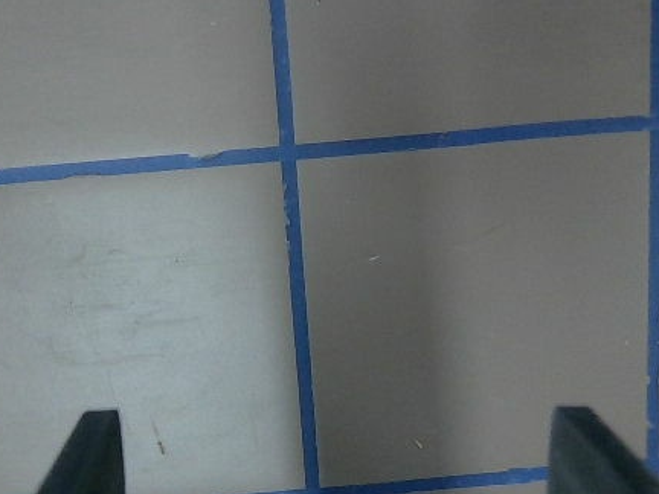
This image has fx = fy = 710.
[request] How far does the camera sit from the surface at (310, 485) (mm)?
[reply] 497
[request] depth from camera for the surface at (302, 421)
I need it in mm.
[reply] 489
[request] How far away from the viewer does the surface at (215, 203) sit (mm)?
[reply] 459
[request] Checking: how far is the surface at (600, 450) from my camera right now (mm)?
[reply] 126
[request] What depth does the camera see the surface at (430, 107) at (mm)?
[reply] 460
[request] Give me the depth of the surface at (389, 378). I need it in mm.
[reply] 488
